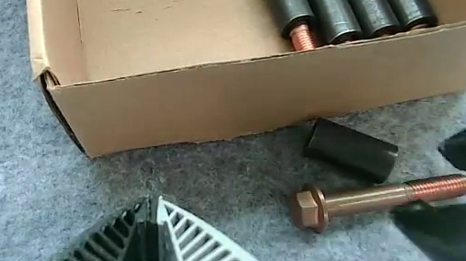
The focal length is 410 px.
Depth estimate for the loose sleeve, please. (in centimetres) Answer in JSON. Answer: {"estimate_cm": 16.6}
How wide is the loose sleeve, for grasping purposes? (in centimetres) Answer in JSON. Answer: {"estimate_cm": 1.7}
